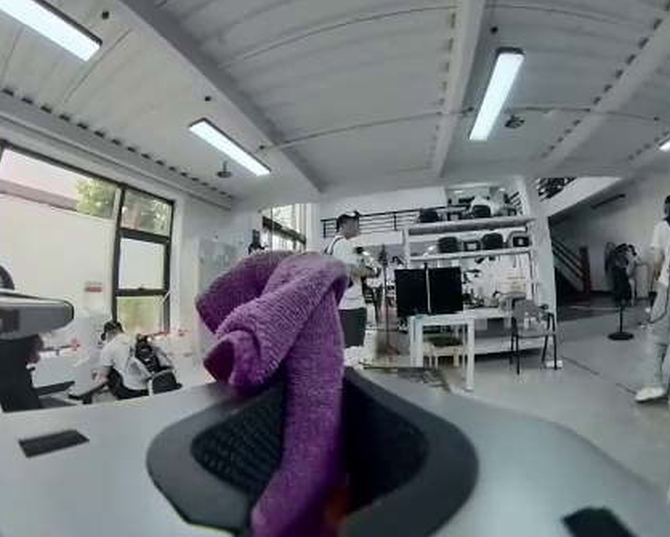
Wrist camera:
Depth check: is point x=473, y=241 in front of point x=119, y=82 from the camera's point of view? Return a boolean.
False

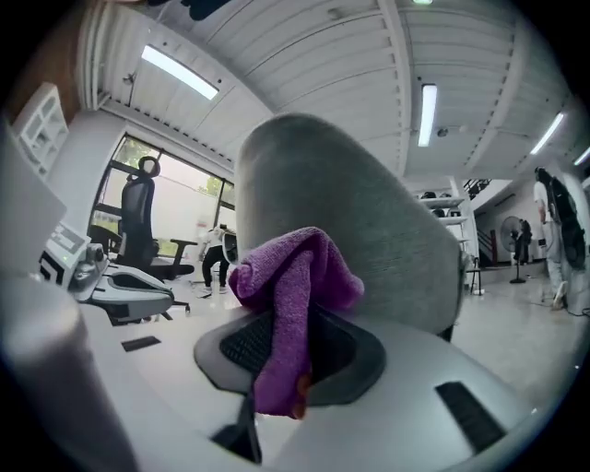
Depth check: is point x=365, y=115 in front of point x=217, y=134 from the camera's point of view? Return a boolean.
True

